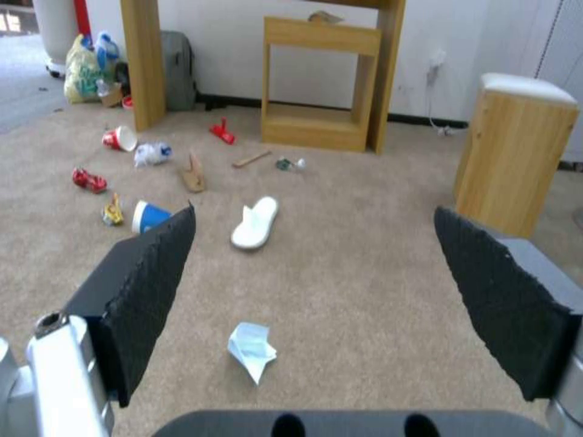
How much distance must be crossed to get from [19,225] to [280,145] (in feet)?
3.675

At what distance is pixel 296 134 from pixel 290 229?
0.706 m

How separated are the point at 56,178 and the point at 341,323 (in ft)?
3.896

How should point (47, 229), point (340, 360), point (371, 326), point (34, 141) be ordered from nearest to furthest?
1. point (340, 360)
2. point (371, 326)
3. point (47, 229)
4. point (34, 141)

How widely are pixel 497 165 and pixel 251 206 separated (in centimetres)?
85.5

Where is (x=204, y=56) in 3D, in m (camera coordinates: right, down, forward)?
(-0.636, -0.869, 2.069)

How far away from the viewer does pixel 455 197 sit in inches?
51.75

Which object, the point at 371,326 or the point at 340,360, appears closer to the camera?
the point at 340,360

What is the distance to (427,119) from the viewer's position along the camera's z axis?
2.224 m

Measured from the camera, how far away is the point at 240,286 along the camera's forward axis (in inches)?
31.35

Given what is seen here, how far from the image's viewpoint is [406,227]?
1096 mm

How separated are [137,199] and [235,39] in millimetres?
1318

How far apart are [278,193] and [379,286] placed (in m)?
0.530

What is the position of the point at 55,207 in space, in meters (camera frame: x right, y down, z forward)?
(-0.821, -0.026, 0.992)

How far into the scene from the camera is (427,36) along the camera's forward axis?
2.019m

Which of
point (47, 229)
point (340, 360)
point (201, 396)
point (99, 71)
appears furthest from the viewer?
point (99, 71)

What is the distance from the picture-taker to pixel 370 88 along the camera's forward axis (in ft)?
5.053

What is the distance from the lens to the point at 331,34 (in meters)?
1.456

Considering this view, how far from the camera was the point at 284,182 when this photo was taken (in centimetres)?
128.9

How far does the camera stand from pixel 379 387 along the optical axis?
2.017 ft

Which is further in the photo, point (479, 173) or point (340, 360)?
point (479, 173)

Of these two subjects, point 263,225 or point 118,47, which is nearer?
point 263,225

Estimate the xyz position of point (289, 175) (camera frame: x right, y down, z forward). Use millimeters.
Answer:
(-15, -147, 1347)
